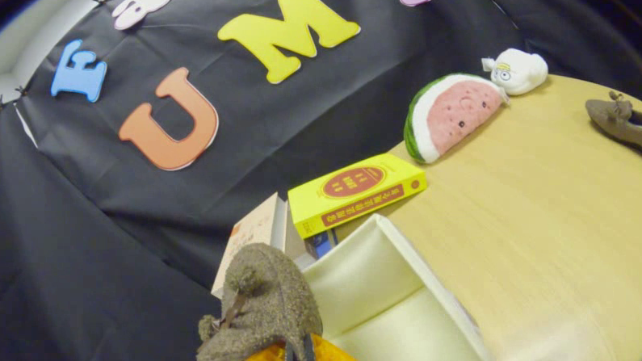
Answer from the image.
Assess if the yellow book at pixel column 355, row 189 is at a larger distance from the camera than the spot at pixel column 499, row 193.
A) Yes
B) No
A)
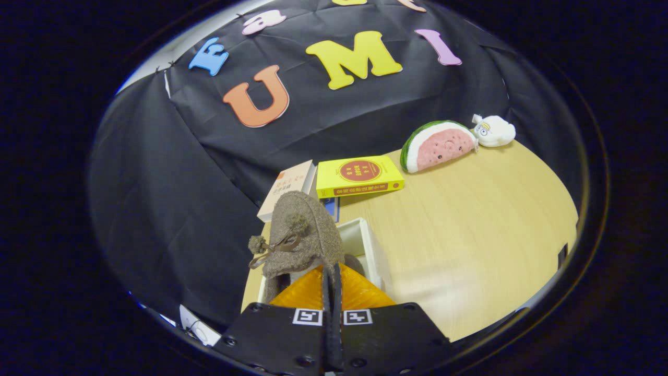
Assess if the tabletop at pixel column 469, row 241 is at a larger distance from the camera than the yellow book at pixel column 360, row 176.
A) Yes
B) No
B)
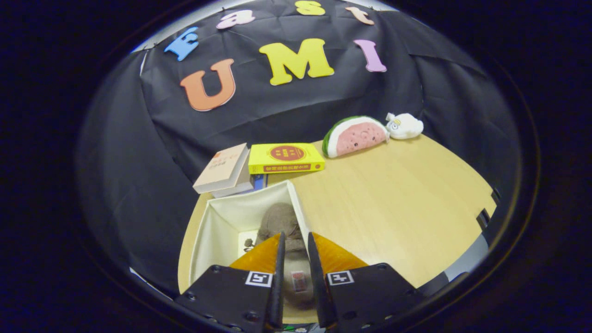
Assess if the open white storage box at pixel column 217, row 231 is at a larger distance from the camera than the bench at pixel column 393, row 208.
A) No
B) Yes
A)
